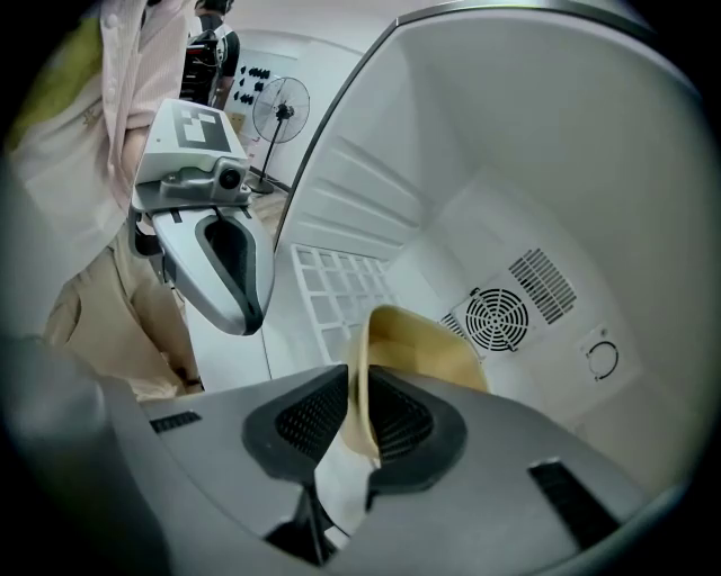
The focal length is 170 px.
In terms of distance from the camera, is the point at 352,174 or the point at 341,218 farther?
the point at 341,218

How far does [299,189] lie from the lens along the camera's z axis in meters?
0.145

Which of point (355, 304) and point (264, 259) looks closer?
point (264, 259)

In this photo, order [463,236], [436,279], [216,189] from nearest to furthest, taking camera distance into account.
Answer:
[216,189], [463,236], [436,279]

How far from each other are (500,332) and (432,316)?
10.8 cm

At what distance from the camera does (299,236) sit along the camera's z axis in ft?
0.609

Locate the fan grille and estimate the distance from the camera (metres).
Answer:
(498, 317), 0.178 metres

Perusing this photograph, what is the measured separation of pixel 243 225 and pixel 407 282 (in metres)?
0.254

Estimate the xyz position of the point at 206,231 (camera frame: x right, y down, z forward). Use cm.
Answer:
(-11.6, -4.0, 9.8)

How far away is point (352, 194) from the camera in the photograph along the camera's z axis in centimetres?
16.7

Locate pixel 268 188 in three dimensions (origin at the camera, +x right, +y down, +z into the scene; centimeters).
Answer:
(-98.1, -101.6, 152.2)

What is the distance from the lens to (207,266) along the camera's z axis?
8.7cm

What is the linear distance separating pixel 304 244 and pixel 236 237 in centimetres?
8.5

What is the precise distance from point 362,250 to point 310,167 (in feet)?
0.463

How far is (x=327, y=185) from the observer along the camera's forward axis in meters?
0.148

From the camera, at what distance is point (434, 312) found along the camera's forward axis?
26.0 cm

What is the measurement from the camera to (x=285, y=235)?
7.01 inches

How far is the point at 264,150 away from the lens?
4.822 feet
